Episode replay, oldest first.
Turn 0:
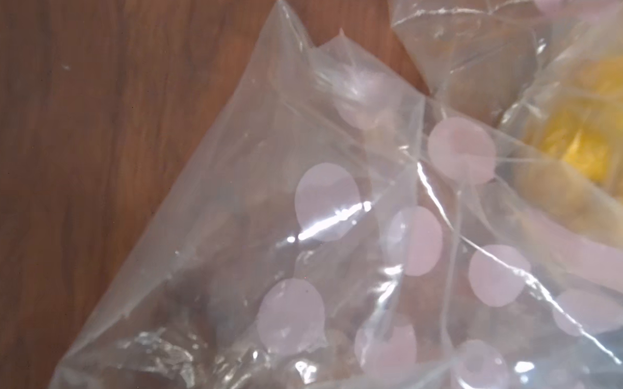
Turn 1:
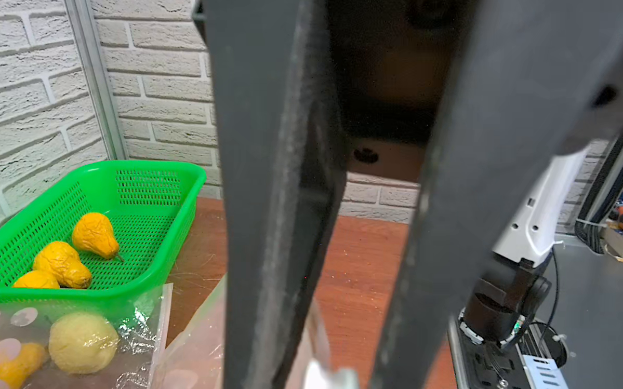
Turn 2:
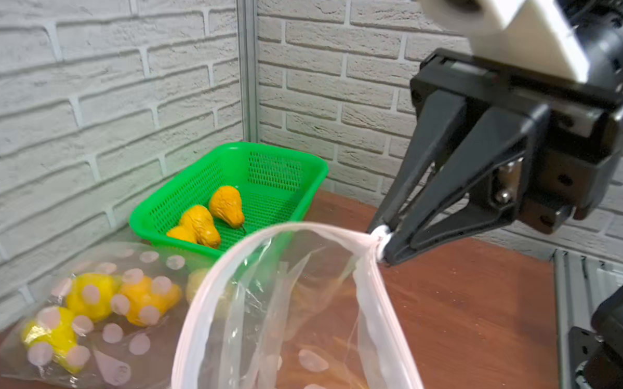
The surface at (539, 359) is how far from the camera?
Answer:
48.9 cm
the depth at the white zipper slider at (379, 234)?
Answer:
17.2 cm
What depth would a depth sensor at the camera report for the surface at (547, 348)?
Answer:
50.6 cm
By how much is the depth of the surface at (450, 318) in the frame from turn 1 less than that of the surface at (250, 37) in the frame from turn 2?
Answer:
77.0 cm
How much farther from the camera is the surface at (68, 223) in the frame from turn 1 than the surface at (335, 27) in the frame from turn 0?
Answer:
49.7 cm
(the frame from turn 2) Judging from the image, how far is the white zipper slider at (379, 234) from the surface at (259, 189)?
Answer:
68.2 cm
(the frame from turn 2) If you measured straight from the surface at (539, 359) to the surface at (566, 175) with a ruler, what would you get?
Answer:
43.2 cm
